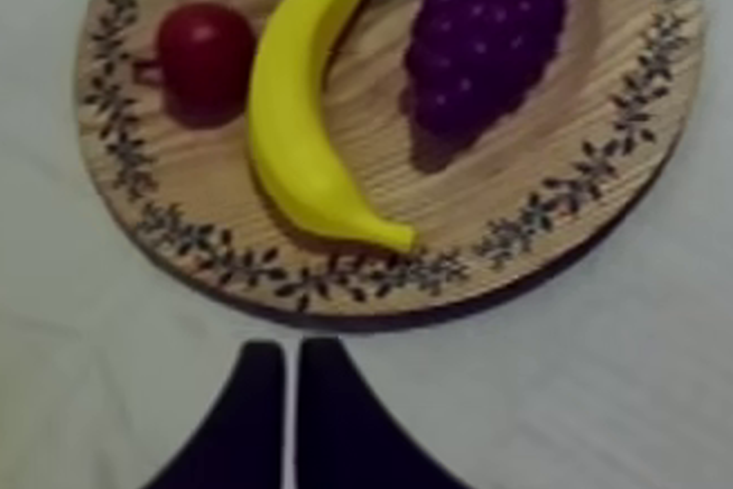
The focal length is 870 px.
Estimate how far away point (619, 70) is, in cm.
37.5
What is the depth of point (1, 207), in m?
0.447
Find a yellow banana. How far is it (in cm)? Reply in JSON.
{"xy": [305, 178], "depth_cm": 36.1}
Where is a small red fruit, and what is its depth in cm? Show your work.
Position in the image: (207, 41)
Opposite edges: (205, 3), (205, 111)
Apparent size = 111 - 3 = 108 px
Physical size ~ 5.2 cm
Distance from the camera = focal length * physical size / apparent size = 870 * 5.2 / 108 = 41.9 cm
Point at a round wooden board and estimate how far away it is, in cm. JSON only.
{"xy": [505, 205], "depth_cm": 36.2}
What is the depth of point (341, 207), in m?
0.359
